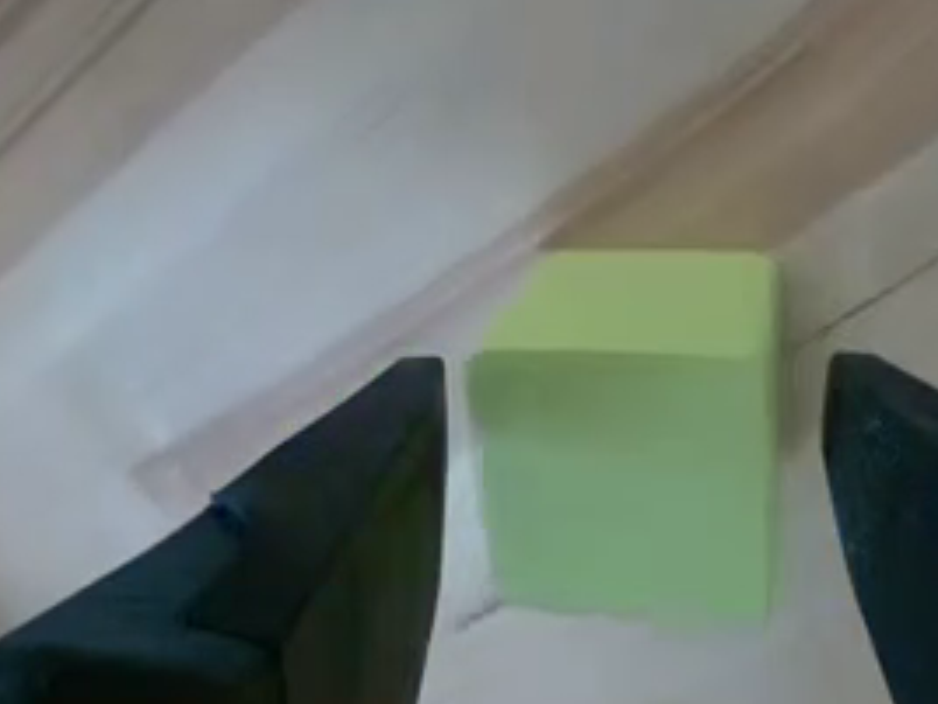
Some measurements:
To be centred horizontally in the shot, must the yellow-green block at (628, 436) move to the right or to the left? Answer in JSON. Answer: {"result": "left"}
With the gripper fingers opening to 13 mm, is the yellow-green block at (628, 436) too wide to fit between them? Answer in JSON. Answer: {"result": true}
